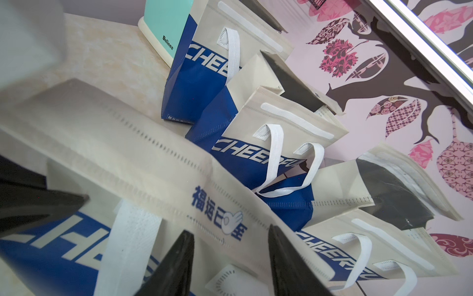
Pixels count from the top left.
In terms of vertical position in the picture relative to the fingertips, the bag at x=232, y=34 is further up.
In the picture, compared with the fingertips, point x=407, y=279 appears lower.
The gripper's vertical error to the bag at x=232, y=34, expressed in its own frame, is 11.3 cm up.
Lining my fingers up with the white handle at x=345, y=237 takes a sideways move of 16.0 cm to the right.
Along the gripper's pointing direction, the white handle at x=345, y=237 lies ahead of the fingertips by 9.1 cm.
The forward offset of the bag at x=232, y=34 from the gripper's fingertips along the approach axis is 24.9 cm.
